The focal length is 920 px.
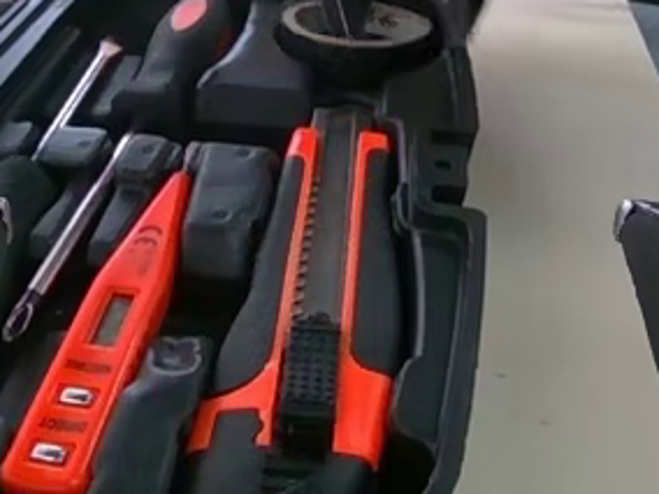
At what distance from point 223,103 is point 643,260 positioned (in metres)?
0.190

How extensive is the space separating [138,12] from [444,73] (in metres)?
0.123

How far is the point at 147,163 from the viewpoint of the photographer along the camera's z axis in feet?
0.794

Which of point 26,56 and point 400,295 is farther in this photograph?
point 26,56

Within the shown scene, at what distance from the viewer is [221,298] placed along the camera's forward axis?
0.728 ft

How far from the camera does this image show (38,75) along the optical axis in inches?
11.26

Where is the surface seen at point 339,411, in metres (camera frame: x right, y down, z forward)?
(0.001, 0.032, 0.184)

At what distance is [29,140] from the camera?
255 mm

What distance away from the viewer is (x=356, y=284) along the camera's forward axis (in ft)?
0.694

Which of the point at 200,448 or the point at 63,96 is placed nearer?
the point at 200,448

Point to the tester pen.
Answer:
[100,346]

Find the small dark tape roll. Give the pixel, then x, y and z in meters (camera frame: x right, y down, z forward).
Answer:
(363, 26), at (0.011, -0.074, 0.307)

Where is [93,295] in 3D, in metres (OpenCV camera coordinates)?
(-0.054, 0.011, 0.206)

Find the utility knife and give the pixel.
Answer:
[323, 302]

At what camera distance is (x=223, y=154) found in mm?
248

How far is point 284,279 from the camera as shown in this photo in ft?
0.704

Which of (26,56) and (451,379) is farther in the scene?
(26,56)

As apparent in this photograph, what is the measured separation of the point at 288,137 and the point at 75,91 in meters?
0.072

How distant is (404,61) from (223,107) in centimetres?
6.1

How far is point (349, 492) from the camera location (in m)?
0.170
